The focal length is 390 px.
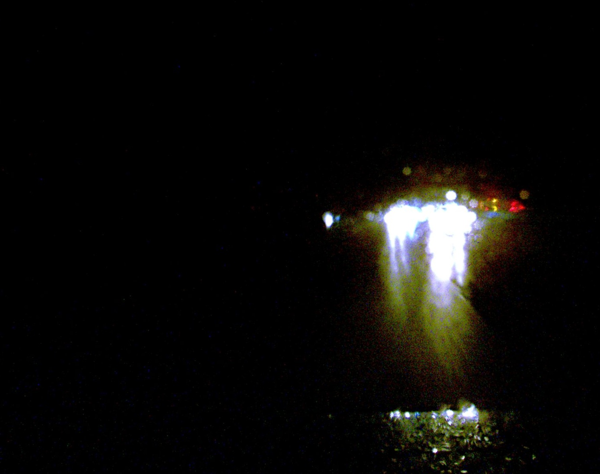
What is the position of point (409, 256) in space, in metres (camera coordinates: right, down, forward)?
(3.63, 0.68, 12.88)

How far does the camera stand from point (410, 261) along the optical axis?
11694 mm

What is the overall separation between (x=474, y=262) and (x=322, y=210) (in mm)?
22530

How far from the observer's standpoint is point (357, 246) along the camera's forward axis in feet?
54.9

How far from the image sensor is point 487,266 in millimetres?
9911

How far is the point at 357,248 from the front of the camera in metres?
16.4

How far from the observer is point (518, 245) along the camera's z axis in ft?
47.8

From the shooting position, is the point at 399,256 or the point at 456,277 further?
the point at 399,256

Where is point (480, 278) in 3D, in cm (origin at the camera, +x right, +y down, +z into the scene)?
(405, 97, 842)

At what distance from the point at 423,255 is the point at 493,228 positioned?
15.1 metres

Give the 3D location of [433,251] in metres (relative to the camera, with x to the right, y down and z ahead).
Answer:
(4.83, 0.58, 13.98)

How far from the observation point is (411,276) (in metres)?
9.15

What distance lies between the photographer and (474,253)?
12.6m

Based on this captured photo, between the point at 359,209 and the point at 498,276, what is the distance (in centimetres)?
4353

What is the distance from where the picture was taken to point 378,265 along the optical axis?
11217mm

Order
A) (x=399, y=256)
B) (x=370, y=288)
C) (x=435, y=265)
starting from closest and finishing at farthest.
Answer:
(x=370, y=288), (x=435, y=265), (x=399, y=256)

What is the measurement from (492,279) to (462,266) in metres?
1.92

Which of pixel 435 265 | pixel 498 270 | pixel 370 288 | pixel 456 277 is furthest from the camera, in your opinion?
pixel 435 265

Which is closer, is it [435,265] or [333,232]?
[435,265]

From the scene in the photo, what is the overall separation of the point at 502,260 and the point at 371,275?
4.44 m

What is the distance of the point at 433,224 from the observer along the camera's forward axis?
2463 cm

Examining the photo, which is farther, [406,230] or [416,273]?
[406,230]

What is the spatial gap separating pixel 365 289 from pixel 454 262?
434cm
